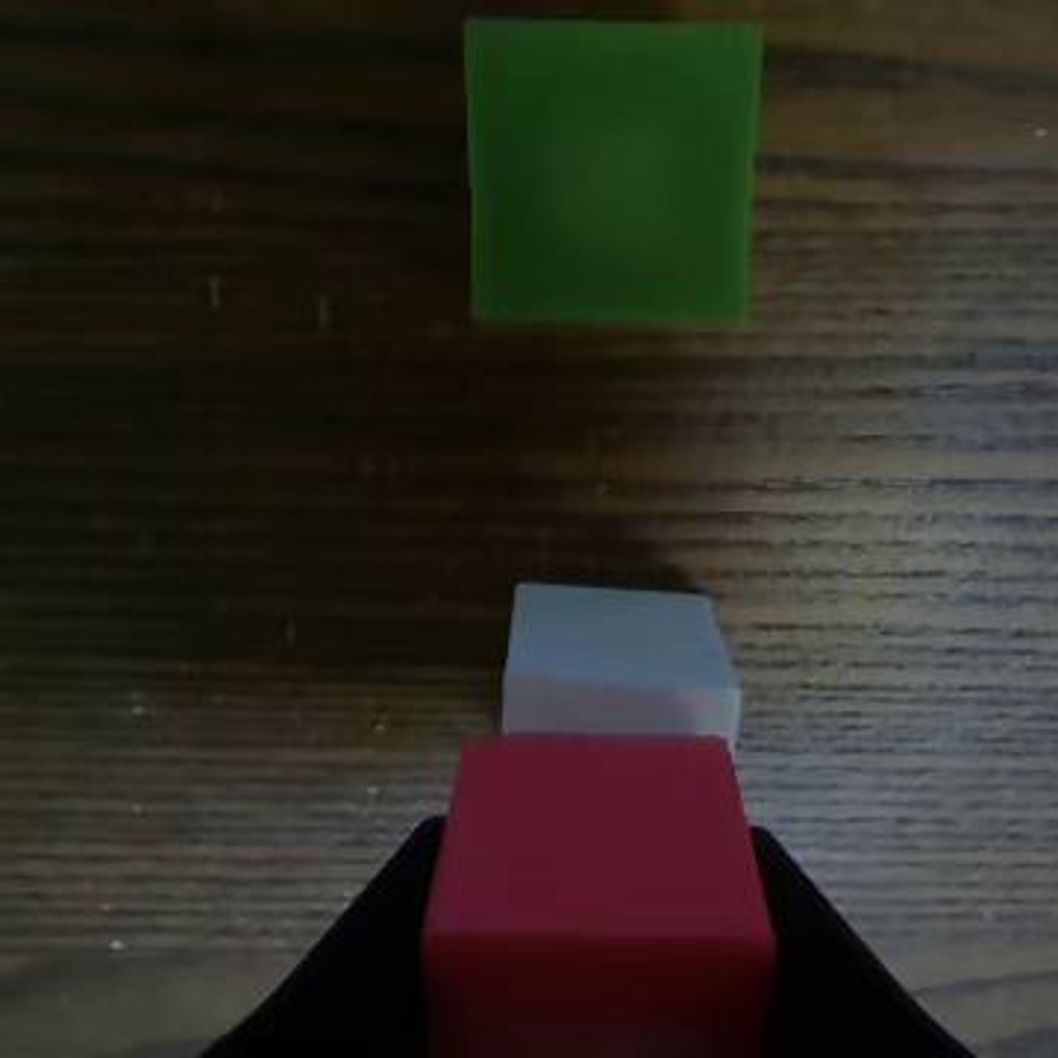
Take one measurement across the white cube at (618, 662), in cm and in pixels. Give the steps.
Actual span ~ 2.5 cm
Edge pixels: (507, 657), (733, 669)
Span in pixels = sqrt((733 - 507)**2 + (669 - 657)**2) = 226 px
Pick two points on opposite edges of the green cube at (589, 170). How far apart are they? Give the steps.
Actual span ~ 2.5 cm
Edge pixels: (471, 170), (753, 170)
Span in pixels = 753 - 471 = 282 px
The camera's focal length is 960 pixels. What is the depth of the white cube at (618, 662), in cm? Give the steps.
Depth = focal length * actual span / span in pixels = 960 * 2.5 / 226 = 10.6 cm
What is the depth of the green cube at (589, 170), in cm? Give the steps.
Depth = focal length * actual span / span in pixels = 960 * 2.5 / 282 = 8.5 cm
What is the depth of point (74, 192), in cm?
11.0
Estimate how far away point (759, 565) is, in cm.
12.6
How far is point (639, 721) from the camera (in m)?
0.103
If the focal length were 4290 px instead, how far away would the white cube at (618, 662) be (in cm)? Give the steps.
Depth = focal length * actual span / span in pixels = 4290 * 2.5 / 226 = 47.5 cm
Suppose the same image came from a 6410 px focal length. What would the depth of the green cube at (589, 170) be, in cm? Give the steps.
Depth = focal length * actual span / span in pixels = 6410 * 2.5 / 282 = 56.8 cm
